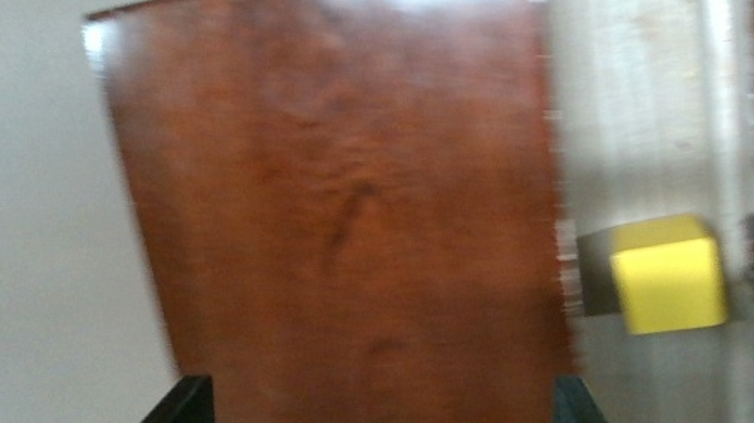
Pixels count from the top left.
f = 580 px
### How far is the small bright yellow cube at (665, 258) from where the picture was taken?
roughly 0.320 m

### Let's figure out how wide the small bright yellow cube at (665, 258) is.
roughly 0.056 m

